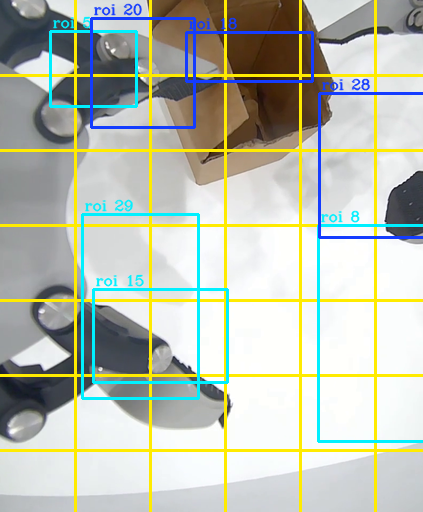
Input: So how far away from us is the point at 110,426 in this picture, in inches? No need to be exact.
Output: Roughly 9 inches.
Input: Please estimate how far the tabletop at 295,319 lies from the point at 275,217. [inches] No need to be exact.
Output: About 4 inches, straight-line.
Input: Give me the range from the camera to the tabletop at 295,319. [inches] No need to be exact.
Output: The camera is 9 inches from the tabletop at 295,319.
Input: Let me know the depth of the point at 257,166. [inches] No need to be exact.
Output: Looks like 8 inches.
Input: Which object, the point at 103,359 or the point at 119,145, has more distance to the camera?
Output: The more distant is the point at 119,145.
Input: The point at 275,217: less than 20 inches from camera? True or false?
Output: True.
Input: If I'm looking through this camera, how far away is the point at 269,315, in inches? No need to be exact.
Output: I'd estimate 9 inches.
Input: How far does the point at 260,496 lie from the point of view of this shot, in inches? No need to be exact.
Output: The depth is 10 inches.
